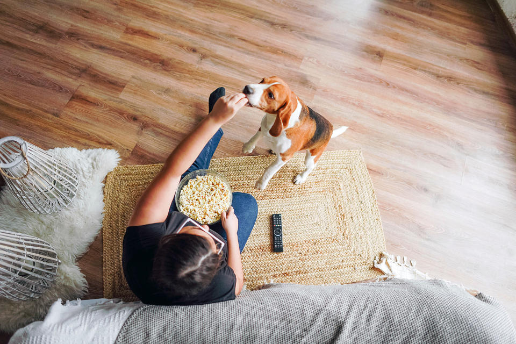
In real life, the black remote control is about 0.6 ft long.
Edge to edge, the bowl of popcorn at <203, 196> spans 0.7 ft.
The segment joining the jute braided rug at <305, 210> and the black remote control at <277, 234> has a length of 0.6 ft.
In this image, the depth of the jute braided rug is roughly 5.5 ft.
